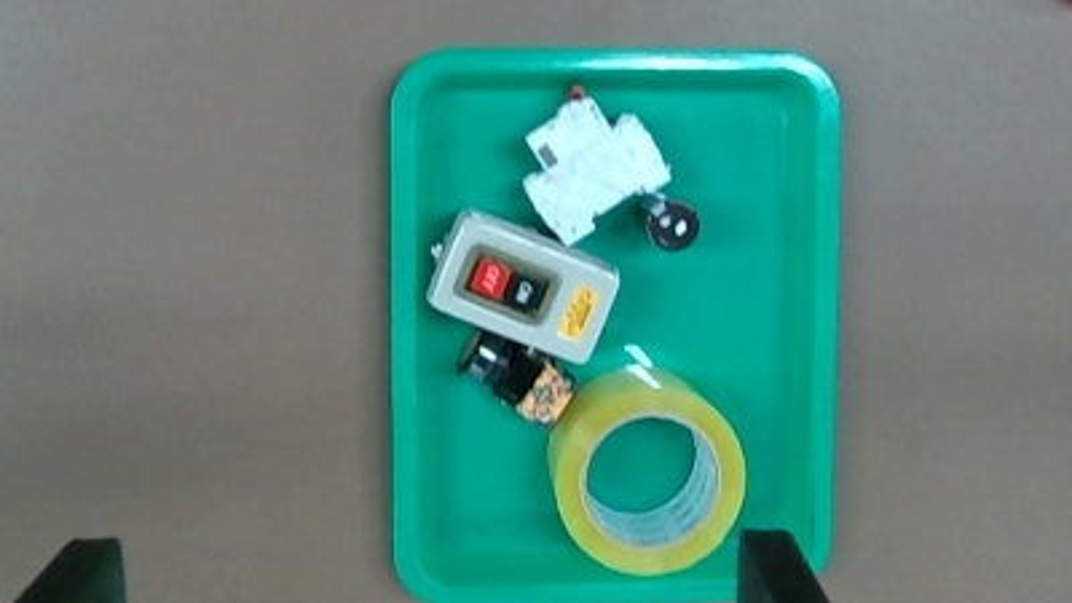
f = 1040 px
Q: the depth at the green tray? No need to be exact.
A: 64 cm
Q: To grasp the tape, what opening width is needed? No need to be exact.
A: 12 cm
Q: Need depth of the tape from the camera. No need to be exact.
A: 61 cm
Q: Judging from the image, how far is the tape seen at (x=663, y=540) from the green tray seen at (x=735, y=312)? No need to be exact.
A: 14 cm
